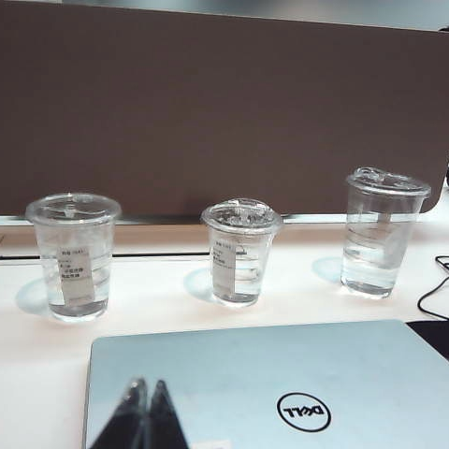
Sliding the taller cup seen at 74,224 over to the laptop seen at 365,383 would move it in the image in this vertical direction: down.
The horizontal direction the taller cup seen at 74,224 must move in the image to reach the laptop seen at 365,383 is right.
